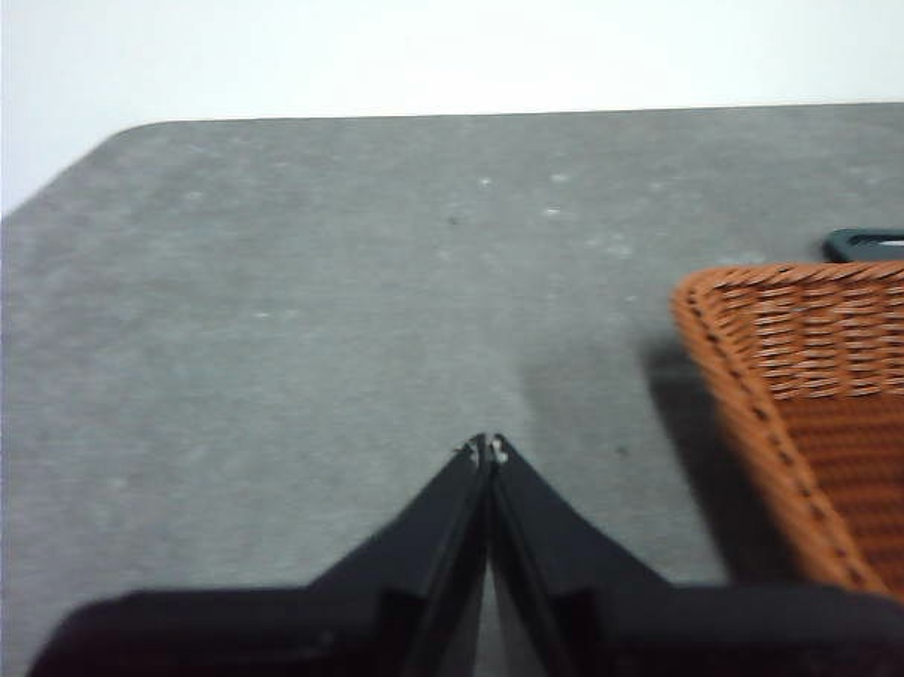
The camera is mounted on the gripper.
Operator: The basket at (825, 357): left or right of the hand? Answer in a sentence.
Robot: Pretty sure it's right.
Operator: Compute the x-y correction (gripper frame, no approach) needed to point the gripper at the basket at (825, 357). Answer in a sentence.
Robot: Move 15.6 centimetres right and 5.4 centimetres down.
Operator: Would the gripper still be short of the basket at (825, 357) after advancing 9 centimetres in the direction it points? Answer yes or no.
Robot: yes
